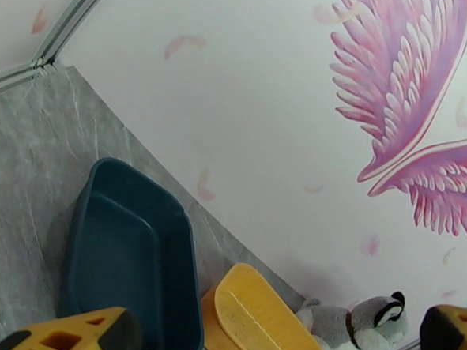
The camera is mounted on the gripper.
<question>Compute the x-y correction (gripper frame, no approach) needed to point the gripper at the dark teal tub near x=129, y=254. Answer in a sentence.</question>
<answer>Move 19.8 cm left and 19.3 cm down.</answer>
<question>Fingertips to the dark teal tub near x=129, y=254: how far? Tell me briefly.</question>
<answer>roughly 36.1 cm</answer>
